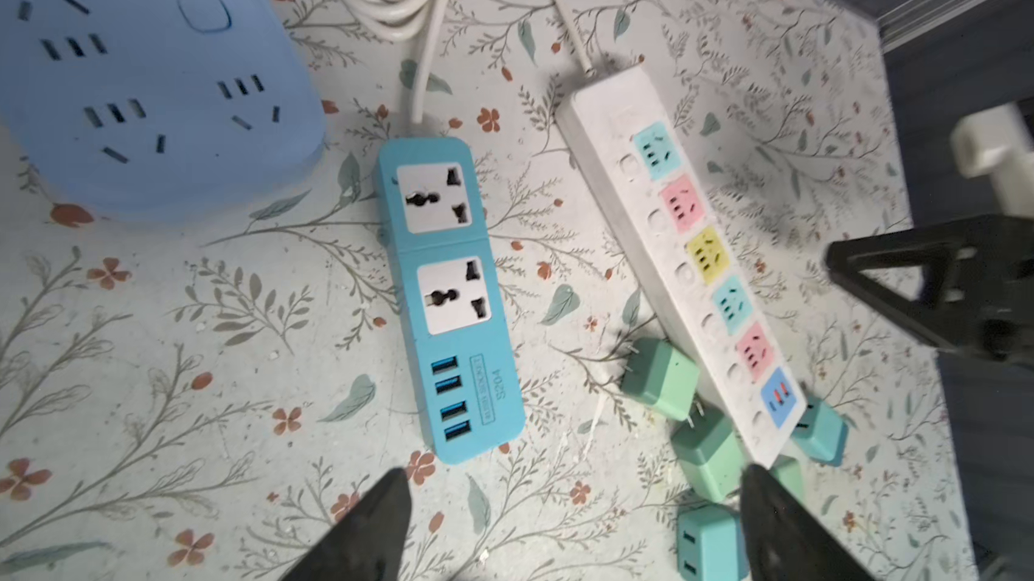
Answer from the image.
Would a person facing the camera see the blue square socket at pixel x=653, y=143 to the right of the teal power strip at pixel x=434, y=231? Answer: No
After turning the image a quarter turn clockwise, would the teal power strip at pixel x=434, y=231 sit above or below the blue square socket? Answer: Above
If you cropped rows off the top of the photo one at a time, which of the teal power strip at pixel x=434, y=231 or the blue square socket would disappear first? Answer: The blue square socket
